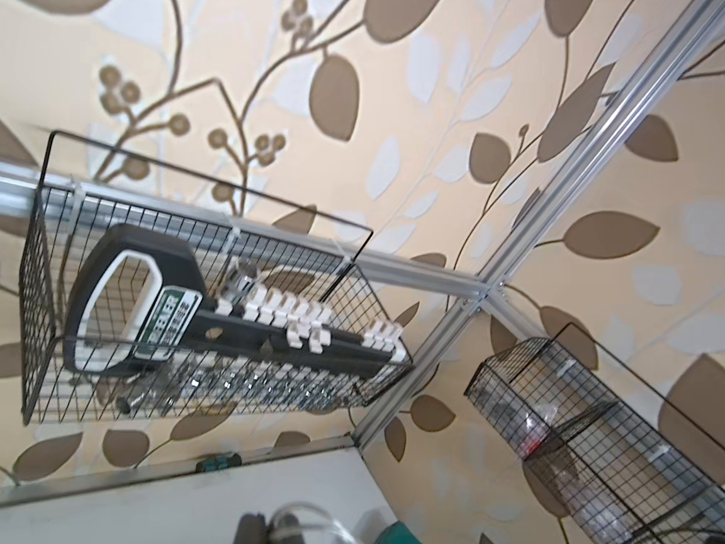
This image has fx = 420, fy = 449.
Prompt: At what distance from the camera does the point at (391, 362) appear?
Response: Somewhere near 0.447 metres.

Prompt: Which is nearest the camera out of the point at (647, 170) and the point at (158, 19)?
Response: The point at (158, 19) sits closer.

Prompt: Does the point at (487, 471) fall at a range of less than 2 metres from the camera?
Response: Yes.

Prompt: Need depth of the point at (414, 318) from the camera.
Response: Around 0.805 metres.

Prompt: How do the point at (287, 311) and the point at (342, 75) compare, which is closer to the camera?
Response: Pretty sure it's the point at (287, 311).

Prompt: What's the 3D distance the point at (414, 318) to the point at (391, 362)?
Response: Around 0.363 metres.

